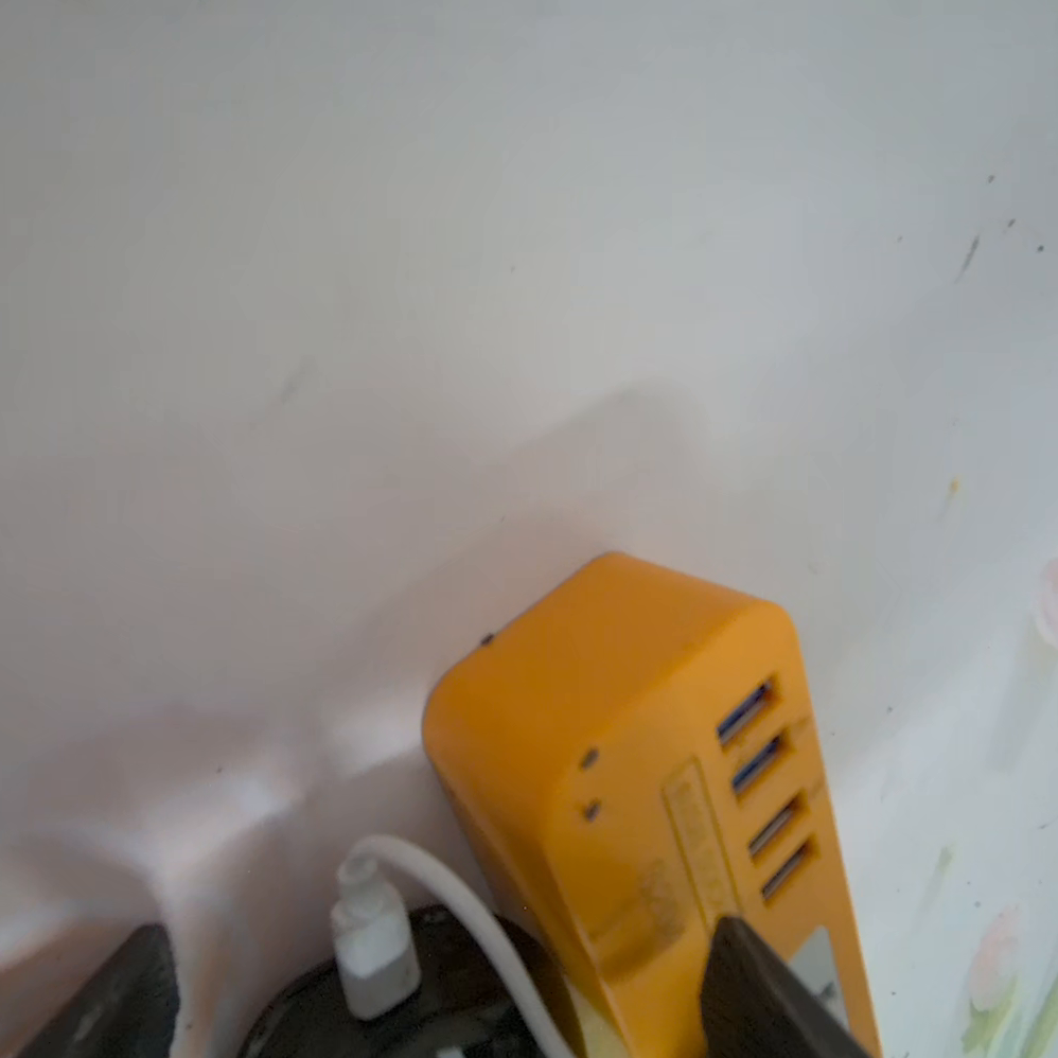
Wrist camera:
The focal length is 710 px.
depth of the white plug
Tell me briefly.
0.098m from the camera.

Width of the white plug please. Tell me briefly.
0.011m

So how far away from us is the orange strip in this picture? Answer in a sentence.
It's about 0.094m away.

